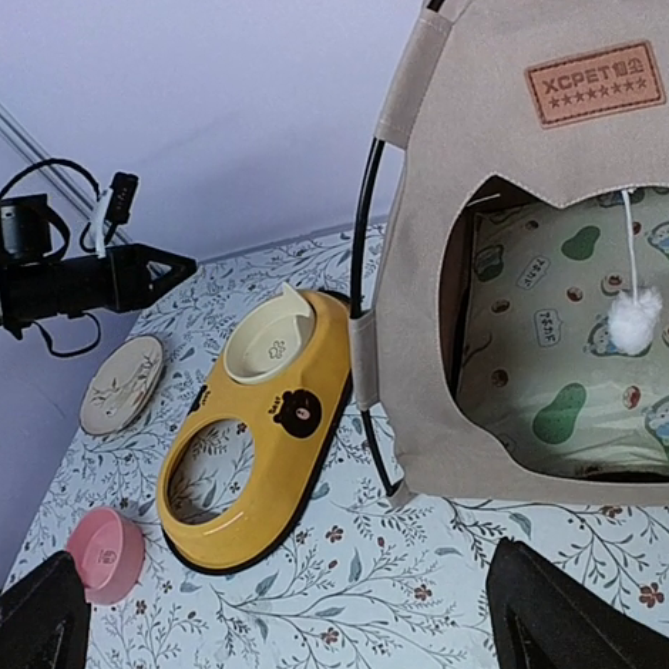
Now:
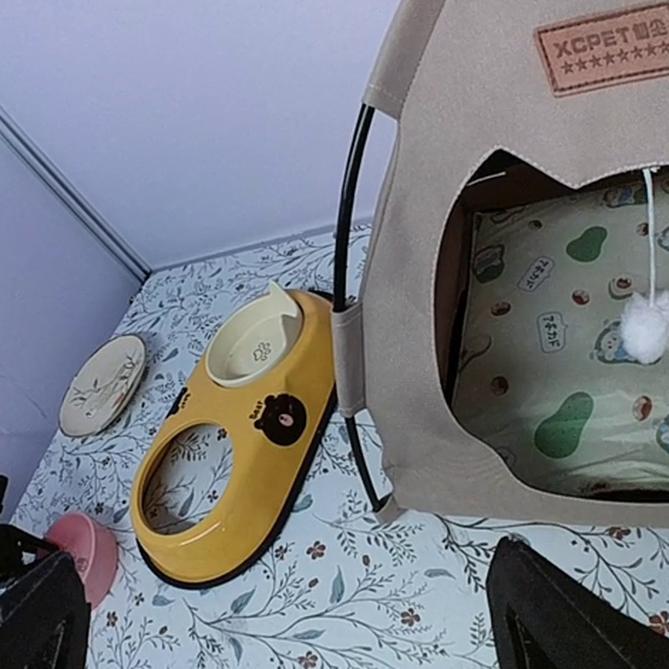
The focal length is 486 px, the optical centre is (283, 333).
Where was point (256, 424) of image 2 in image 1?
[275, 419]
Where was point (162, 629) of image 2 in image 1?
[191, 614]
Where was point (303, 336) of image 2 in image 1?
[317, 335]
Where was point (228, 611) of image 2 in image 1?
[253, 594]
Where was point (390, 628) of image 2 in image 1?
[405, 603]
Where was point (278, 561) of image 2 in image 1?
[299, 545]
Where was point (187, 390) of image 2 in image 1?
[207, 388]
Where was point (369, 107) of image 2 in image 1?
[379, 140]
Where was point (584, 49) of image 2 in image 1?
[569, 85]
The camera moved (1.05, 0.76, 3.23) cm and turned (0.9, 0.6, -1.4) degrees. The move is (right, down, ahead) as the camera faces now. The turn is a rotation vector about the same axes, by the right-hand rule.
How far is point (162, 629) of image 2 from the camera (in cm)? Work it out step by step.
Same point in image 1: (191, 614)
Lens distortion: too large to triangulate
Depth ~ 40.4 cm
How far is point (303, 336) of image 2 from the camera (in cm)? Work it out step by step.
Same point in image 1: (317, 335)
Lens distortion: small
With the camera's turn undone = (317, 335) rotated by (-0.9, -0.6, 1.4) degrees = (312, 343)
Shift in x = 312 - 303 = 9 px, too small to triangulate
Depth ~ 49.8 cm
